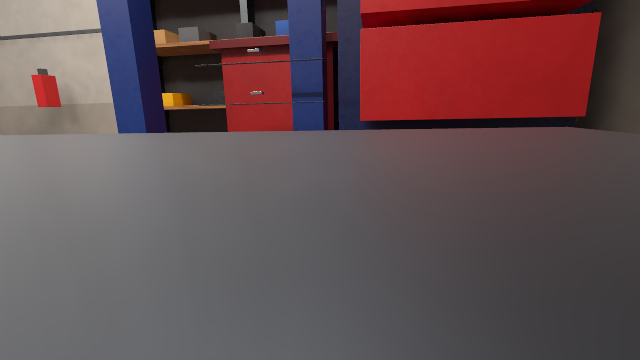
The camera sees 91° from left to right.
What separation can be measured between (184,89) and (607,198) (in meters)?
5.396

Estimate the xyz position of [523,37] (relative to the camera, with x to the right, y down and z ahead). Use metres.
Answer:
(1.214, -0.850, 1.871)

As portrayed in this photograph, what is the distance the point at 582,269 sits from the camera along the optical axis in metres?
0.097

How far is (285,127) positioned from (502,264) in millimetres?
2890

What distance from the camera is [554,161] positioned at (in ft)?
0.912

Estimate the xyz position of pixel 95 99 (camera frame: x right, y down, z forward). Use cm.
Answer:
(-383.5, -137.5, 535.9)

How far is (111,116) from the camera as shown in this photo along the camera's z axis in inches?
211.60

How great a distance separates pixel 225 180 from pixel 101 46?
639.8 centimetres

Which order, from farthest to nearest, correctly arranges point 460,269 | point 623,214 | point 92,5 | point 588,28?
point 92,5, point 588,28, point 623,214, point 460,269

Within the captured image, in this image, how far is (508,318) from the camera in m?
0.076

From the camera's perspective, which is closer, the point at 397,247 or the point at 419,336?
the point at 419,336

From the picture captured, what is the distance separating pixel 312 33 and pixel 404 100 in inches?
37.17

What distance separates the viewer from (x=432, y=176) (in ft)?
0.760

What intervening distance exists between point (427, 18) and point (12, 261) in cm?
247.3

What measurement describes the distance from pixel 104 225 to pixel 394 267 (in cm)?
13.4

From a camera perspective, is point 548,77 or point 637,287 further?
point 548,77

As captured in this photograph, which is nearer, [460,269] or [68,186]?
[460,269]

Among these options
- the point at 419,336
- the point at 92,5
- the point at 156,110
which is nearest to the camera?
the point at 419,336

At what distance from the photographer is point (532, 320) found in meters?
0.075

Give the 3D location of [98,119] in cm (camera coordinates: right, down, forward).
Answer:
(-383.4, -104.7, 543.0)

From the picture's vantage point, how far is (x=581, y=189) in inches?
7.35

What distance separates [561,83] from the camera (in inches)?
74.44

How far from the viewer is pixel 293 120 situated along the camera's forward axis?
2.609m
